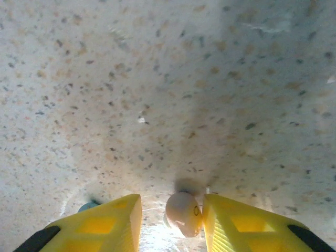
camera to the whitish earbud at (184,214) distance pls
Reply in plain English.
The whitish earbud at (184,214) is at a depth of 3.3 in.
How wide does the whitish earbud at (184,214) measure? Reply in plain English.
In reality, the whitish earbud at (184,214) is 0.6 in wide.
